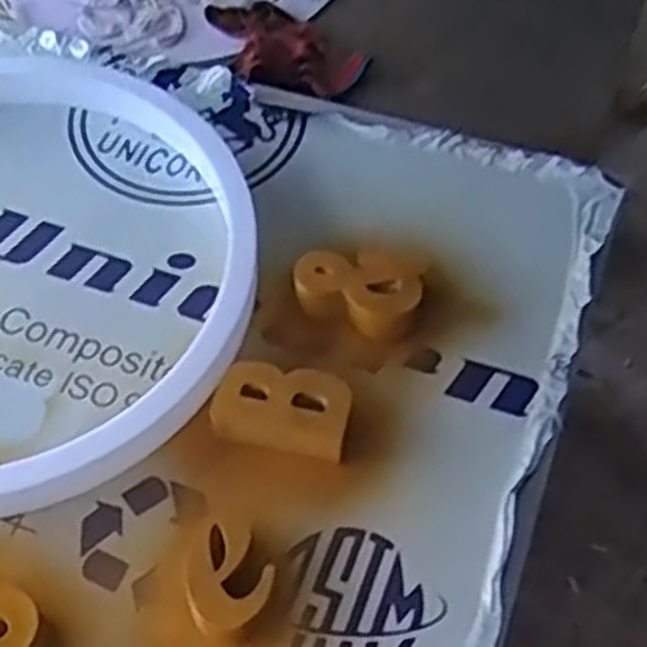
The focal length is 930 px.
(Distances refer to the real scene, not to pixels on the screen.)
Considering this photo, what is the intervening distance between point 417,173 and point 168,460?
44.4cm

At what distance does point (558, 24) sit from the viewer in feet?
3.85

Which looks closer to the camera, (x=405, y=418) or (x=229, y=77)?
(x=405, y=418)

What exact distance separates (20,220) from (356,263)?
0.35m

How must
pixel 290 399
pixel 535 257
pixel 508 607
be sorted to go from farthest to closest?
pixel 535 257
pixel 290 399
pixel 508 607

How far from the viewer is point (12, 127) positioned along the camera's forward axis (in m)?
1.02

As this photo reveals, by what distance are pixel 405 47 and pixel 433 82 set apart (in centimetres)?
5.2

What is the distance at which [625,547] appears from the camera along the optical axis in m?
1.57

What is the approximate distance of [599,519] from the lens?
5.234 feet

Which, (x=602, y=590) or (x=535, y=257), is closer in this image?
(x=535, y=257)

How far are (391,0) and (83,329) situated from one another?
23.47 inches

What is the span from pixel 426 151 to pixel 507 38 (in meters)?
0.24

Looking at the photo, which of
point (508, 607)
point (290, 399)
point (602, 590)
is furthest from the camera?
point (602, 590)

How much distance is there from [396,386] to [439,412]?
4.4cm

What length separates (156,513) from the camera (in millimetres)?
745

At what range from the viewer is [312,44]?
111.8 cm

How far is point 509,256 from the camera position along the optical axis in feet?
3.18

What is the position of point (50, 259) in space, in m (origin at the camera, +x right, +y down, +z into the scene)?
(-0.269, -0.063, 0.912)

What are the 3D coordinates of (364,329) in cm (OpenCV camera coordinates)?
(3.6, 0.6, 83.9)

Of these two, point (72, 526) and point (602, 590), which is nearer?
point (72, 526)

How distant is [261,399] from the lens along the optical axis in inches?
30.25

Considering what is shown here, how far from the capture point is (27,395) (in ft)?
2.66

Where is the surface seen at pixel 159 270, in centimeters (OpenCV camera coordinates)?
(-15.9, -5.1, 90.1)
